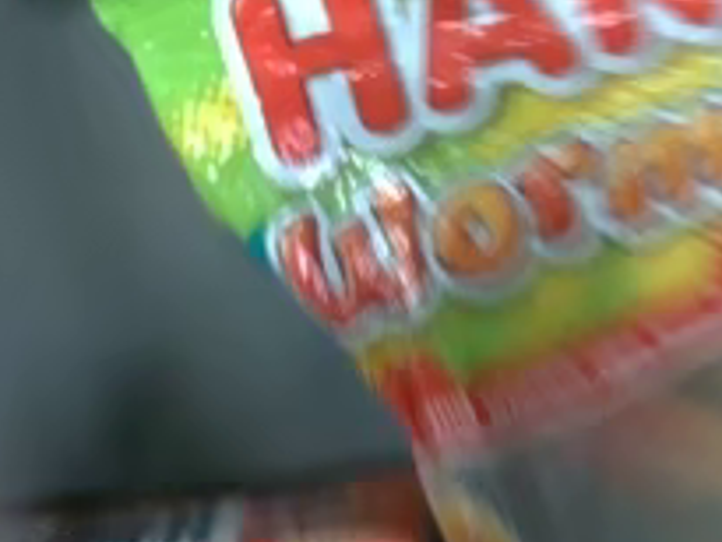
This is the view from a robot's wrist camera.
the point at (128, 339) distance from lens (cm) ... 19.0
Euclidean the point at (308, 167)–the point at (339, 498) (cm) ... 5.7
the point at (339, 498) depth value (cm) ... 19.5
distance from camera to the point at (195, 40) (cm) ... 17.1
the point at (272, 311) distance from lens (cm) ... 18.7
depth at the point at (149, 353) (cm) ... 19.1
